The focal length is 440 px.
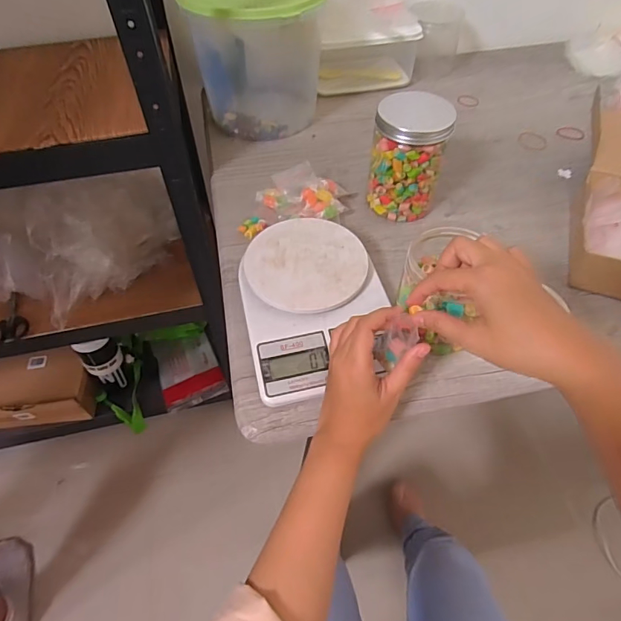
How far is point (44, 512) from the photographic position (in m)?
1.11

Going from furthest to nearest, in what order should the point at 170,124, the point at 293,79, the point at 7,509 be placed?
1. the point at 7,509
2. the point at 293,79
3. the point at 170,124

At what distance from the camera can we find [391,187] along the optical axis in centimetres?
53.4

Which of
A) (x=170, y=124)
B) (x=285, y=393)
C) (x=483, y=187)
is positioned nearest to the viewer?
(x=285, y=393)

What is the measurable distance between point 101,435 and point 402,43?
1.16 meters

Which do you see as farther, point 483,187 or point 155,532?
point 155,532

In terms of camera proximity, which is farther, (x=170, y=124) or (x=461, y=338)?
(x=170, y=124)

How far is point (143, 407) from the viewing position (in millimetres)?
1111

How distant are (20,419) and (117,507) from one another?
0.32 metres

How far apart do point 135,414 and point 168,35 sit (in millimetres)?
839

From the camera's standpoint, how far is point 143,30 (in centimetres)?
45.1

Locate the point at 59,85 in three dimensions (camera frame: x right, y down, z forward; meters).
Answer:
(-0.363, -0.324, 0.614)

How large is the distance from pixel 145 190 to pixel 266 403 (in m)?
0.68

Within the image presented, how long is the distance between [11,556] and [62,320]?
63.9 cm

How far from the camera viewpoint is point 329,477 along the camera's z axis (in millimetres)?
350

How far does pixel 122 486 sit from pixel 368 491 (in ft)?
2.02

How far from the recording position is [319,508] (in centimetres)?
33.6

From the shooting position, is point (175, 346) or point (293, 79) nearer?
point (293, 79)

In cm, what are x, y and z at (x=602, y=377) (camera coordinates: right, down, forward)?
(17.0, 3.9, 26.4)

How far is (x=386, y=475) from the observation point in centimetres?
110.4

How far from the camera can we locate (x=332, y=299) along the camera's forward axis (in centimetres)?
44.9

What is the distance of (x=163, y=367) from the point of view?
1168 millimetres

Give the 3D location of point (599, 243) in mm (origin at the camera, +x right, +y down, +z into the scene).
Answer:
(321, -75, 495)
